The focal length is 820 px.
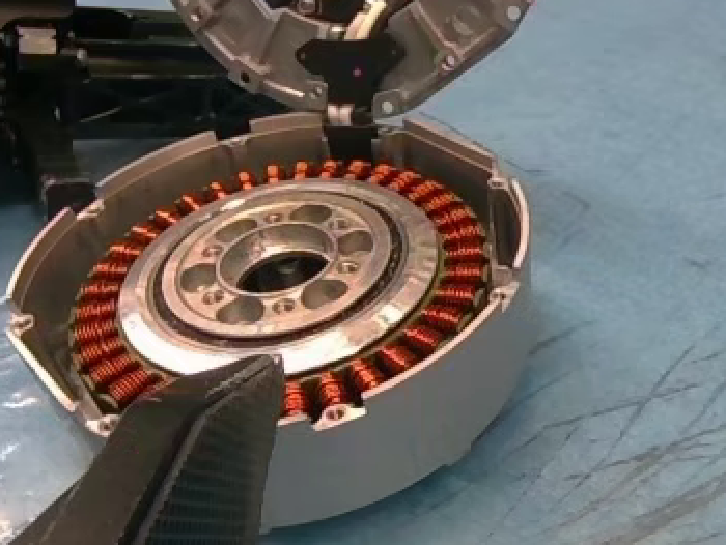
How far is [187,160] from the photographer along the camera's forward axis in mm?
196

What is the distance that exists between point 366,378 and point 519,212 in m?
0.047

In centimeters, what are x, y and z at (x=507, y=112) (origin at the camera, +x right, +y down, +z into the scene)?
(4.7, -5.2, 26.6)

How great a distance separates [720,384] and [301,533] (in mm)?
90

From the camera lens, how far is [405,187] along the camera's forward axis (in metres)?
0.185

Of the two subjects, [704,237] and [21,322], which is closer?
[21,322]

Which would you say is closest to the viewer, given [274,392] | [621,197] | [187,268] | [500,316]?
[274,392]

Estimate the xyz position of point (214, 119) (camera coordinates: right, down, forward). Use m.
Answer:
(-0.043, -0.045, 0.249)

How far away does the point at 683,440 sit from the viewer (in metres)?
0.155

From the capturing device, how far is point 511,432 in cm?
16.4

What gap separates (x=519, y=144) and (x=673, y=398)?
10.9cm

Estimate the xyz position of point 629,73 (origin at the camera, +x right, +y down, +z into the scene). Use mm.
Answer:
(92, -69, 275)

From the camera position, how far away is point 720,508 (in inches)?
5.62

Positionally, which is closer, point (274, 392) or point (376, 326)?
point (274, 392)

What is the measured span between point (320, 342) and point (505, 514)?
47 millimetres

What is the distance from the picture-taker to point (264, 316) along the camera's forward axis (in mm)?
158

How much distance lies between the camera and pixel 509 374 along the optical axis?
6.03 inches

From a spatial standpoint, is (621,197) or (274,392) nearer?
(274,392)

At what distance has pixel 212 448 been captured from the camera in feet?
0.272

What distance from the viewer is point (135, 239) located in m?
0.186

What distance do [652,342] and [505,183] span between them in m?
0.049

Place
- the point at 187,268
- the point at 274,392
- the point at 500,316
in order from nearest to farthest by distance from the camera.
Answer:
the point at 274,392, the point at 500,316, the point at 187,268

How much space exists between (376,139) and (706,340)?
8.8 cm
